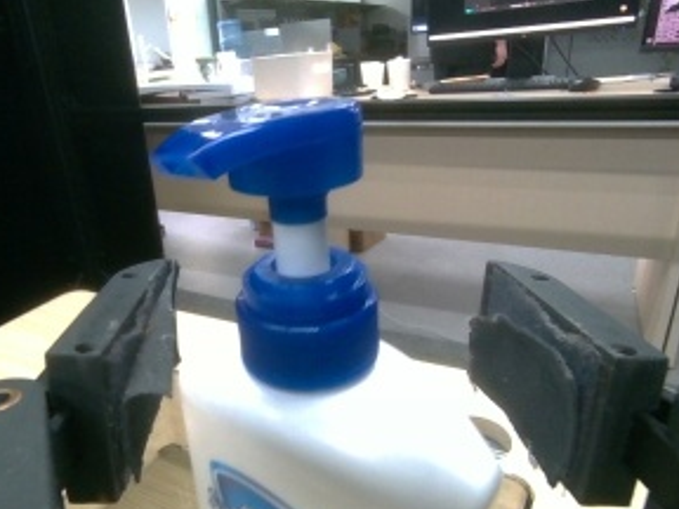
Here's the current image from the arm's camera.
point (654, 137) depth from viewpoint: 1.36 m
point (102, 121) depth estimate: 1.34 m
depth to point (74, 182): 1.38 m
camera range to point (208, 241): 2.61 m
point (189, 194) compared to point (456, 352), nearer: Point (456, 352)
